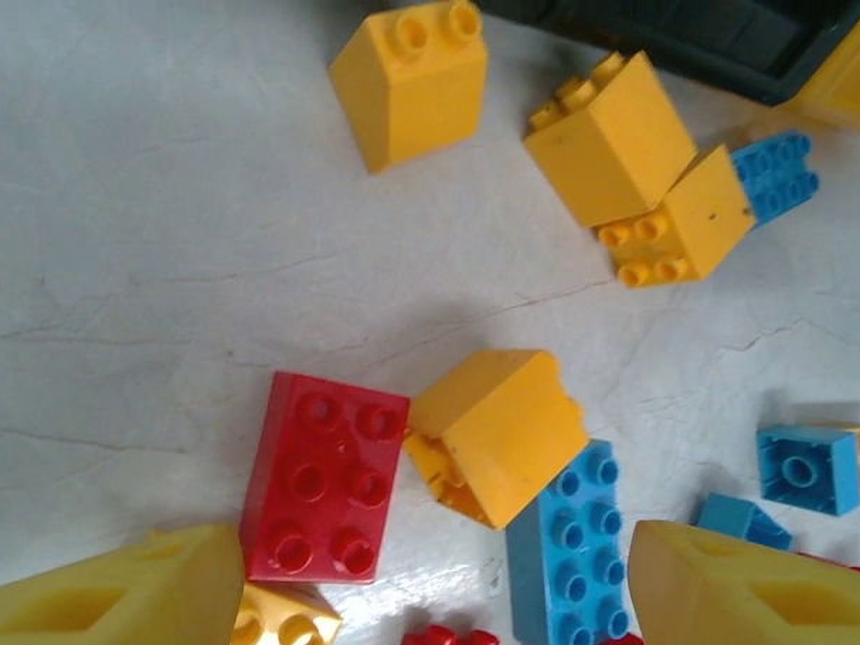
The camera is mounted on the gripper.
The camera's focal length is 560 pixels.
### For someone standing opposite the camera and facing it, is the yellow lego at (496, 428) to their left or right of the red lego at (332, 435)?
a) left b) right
a

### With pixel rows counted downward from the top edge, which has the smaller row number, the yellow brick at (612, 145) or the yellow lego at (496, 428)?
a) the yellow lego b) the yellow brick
b

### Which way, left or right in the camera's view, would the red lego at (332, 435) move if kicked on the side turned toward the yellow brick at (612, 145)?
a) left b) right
a

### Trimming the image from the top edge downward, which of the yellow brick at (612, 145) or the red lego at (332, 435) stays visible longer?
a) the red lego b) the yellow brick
a

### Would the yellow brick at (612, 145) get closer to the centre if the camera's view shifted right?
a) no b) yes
b

